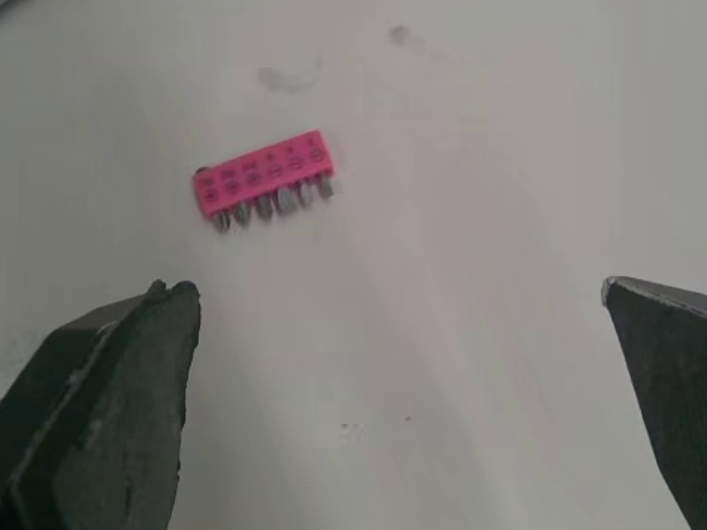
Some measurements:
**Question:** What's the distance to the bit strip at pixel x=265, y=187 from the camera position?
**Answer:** 0.19 m

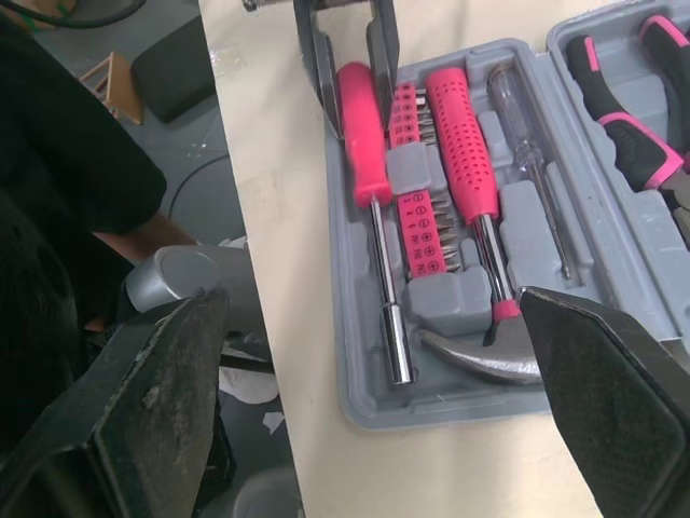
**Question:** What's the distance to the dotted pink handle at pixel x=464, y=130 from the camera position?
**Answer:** 0.21 m

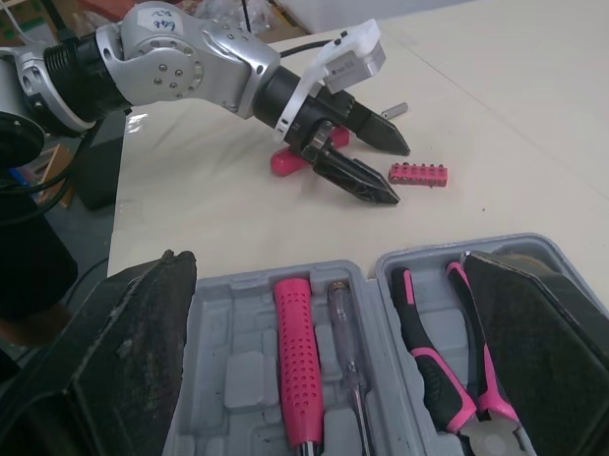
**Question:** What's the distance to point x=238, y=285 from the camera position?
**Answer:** 0.26 m

